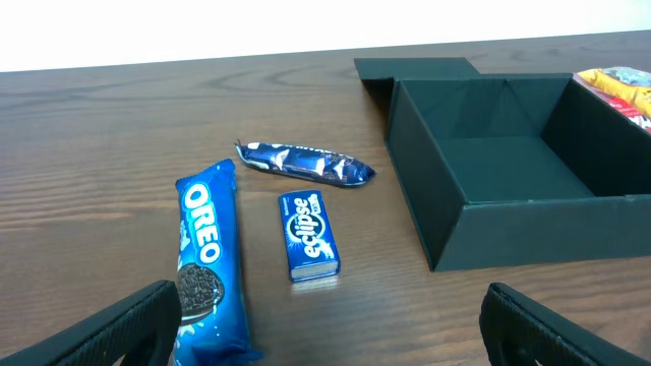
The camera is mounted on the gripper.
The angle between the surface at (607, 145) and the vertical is 0 deg.
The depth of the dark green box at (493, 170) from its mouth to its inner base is 3 in.
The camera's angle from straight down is 47 deg.
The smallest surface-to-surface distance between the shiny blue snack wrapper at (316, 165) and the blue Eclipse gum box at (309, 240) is 1 in.
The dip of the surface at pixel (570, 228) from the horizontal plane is 86 deg.
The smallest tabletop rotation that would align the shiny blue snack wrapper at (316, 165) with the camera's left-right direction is 15 deg.
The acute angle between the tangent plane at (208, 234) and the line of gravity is 85 deg.
